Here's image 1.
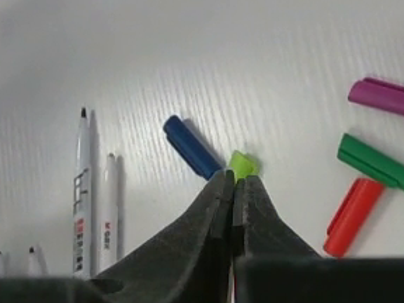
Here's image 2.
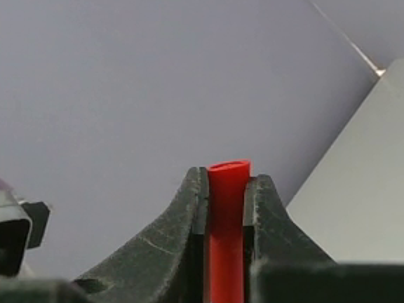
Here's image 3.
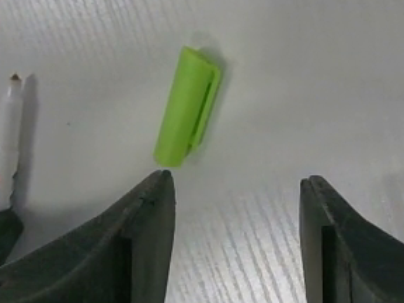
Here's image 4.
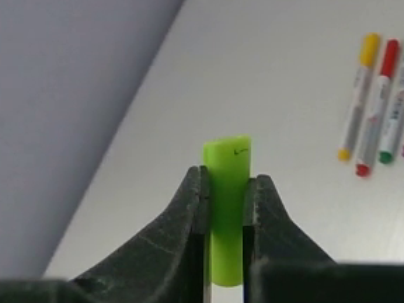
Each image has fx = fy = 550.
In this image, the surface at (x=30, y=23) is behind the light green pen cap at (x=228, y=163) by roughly 70 cm.
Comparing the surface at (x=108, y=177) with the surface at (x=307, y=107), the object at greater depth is the surface at (x=108, y=177).
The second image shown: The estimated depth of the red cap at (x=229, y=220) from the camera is 14 cm.
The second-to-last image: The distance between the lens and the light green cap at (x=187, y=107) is 19 cm.
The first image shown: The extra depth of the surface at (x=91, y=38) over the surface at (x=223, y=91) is 5 cm.
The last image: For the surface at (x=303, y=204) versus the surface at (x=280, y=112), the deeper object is the surface at (x=280, y=112).
